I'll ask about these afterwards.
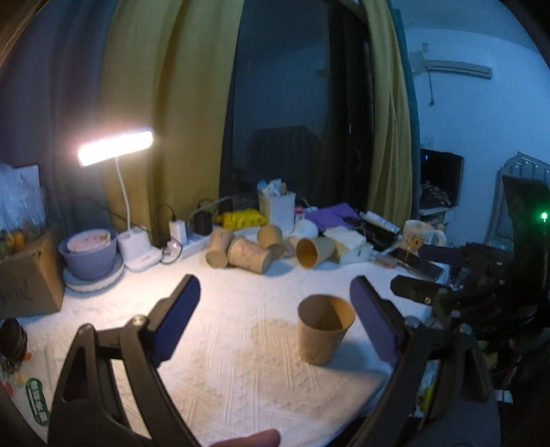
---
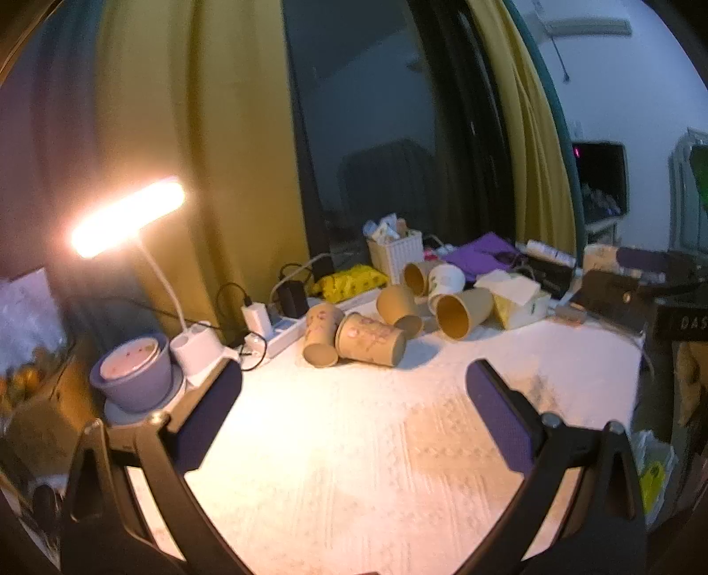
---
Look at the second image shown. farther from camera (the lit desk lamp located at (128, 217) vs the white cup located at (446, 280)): The white cup
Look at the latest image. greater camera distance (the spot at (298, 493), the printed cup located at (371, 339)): The printed cup located at (371, 339)
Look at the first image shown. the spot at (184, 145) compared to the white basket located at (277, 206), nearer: The spot at (184, 145)
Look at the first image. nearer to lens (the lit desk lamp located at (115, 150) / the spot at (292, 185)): The lit desk lamp located at (115, 150)
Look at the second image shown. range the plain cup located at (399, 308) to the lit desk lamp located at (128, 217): 40.0 cm
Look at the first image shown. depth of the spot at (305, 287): 41.5 cm
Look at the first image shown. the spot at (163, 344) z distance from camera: 6.8 cm
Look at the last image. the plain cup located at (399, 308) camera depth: 41.8 cm
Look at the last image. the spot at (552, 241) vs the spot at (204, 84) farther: The spot at (552, 241)
